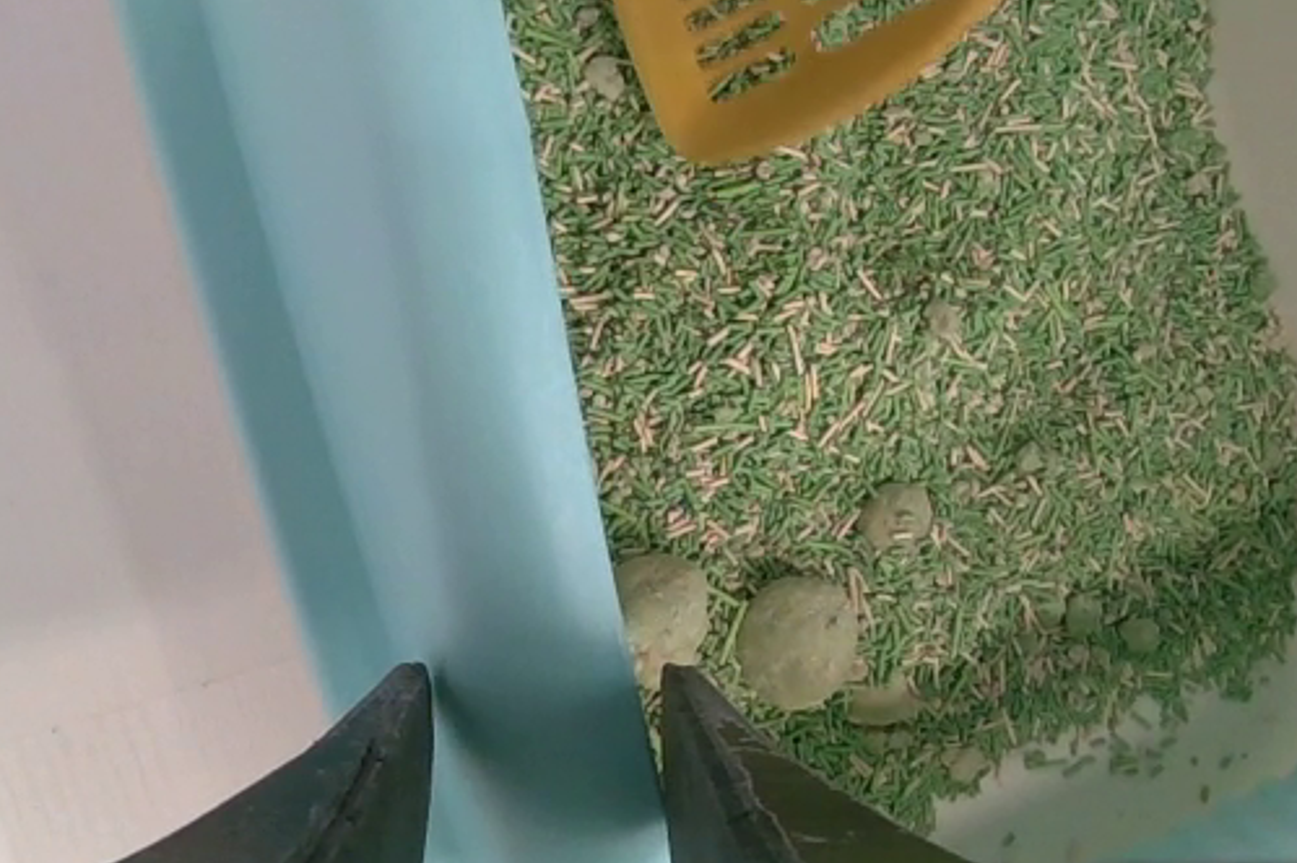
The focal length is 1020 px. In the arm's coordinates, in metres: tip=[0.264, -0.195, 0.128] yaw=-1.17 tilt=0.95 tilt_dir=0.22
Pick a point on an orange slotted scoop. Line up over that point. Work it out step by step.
Orange slotted scoop: at (703, 68)
Spot straight below the gripper: (543, 689)
Offset right in the image: about 0.055 m
Offset up in the image: about 0.138 m
Image right, in the arm's axes = (cos(yaw), sin(yaw)) = (cos(-1.17), sin(-1.17)) = (0.390, -0.921)
Image up, in the arm's axes = (-sin(yaw), cos(yaw)) = (0.921, 0.390)
Move = offset right * image right + offset up * image up = 0.055 * (0.390, -0.921) + 0.138 * (0.921, 0.390) = (0.149, 0.003) m
Goal = tip + move = (0.264, -0.195) + (0.149, 0.003) = (0.413, -0.192) m
Length of the move = sqrt(0.149^2 + 0.003^2) = 0.149 m
Lined up before moving (within 0.02 m)? 0.149 >= 0.02, so no
